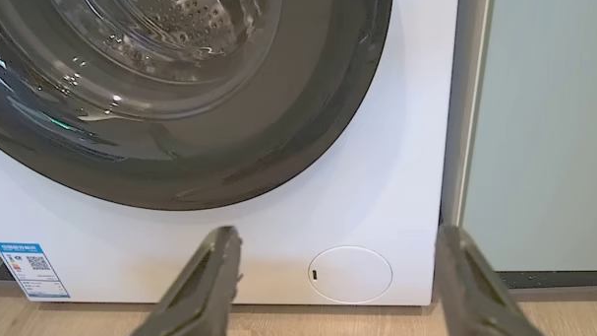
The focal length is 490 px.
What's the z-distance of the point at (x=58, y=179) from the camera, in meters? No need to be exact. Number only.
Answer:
0.56
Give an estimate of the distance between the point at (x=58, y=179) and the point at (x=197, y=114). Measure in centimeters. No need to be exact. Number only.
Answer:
18
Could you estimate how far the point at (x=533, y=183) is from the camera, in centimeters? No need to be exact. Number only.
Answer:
56
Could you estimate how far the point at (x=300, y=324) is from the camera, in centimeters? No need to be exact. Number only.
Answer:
70
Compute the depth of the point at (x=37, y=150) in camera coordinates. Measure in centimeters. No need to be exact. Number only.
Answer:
54
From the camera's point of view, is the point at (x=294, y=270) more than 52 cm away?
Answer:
Yes
